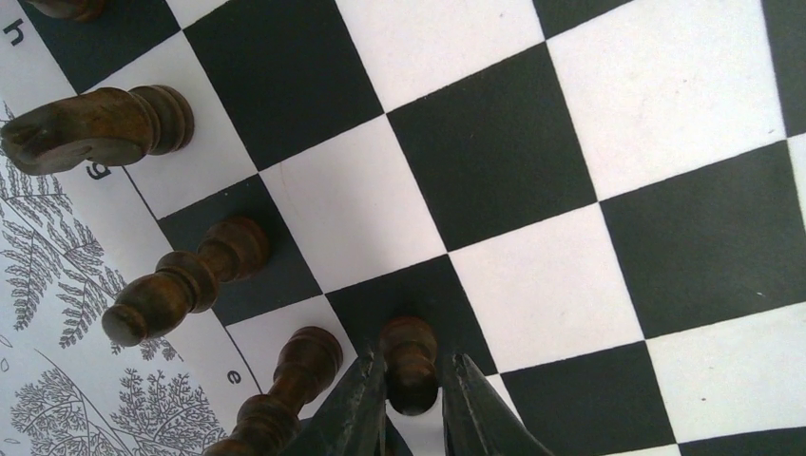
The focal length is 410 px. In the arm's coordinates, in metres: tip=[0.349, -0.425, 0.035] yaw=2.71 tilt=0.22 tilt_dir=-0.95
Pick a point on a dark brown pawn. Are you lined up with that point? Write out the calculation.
Dark brown pawn: pixel (408, 344)
Going straight down, the gripper lands at: (412, 375)
Gap right in the picture ~ -0.002 m
Gap up in the picture ~ 0.004 m
Picture right, in the arm's axes = (cos(yaw), sin(yaw)) = (cos(2.71), sin(2.71)) = (-0.908, 0.418)
Picture up, in the arm's axes = (-sin(yaw), cos(yaw)) = (-0.418, -0.908)
Move = gap right * picture right + gap up * picture up = -0.002 * (-0.908, 0.418) + 0.004 * (-0.418, -0.908) = (0.000, -0.004) m
Goal = tip + move = (0.349, -0.425) + (0.000, -0.004) = (0.349, -0.429) m
Distance to move = sqrt(0.000**2 + (-0.004)**2) = 0.004 m
Lined up (within 0.02 m)? 0.004 < 0.02, so yes
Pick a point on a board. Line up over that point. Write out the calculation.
Board: pixel (589, 76)
Going straight down, the gripper lands at: (412, 375)
Gap right in the picture ~ 0.035 m
Gap up in the picture ~ 0.065 m
Picture right, in the arm's axes = (cos(yaw), sin(yaw)) = (cos(2.71), sin(2.71)) = (-0.908, 0.418)
Picture up, in the arm's axes = (-sin(yaw), cos(yaw)) = (-0.418, -0.908)
Move = gap right * picture right + gap up * picture up = 0.035 * (-0.908, 0.418) + 0.065 * (-0.418, -0.908) = (-0.059, -0.044) m
Goal = tip + move = (0.349, -0.425) + (-0.059, -0.044) = (0.290, -0.469) m
Distance to move = sqrt((-0.059)**2 + (-0.044)**2) = 0.074 m
Already lined up (within 0.02 m)? 0.074 >= 0.02, so no
